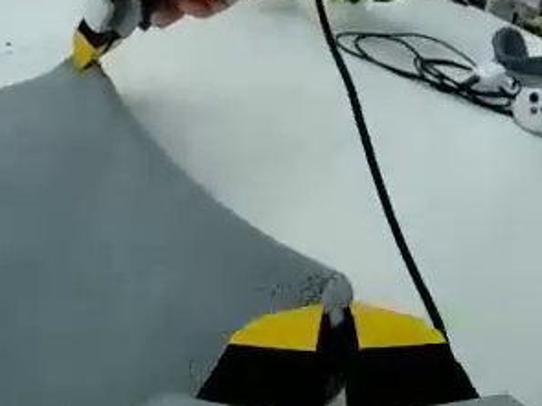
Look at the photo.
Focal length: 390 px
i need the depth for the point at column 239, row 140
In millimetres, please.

317 millimetres

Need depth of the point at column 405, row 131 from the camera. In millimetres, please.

381 millimetres

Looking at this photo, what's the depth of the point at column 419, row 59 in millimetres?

516 millimetres

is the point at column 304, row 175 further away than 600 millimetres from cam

Nope

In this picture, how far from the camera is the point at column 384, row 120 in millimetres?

388 millimetres

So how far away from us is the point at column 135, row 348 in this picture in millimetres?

152 millimetres

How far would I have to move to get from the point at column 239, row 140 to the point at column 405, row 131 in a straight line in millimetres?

177 millimetres

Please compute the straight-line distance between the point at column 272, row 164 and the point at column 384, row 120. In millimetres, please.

157 millimetres

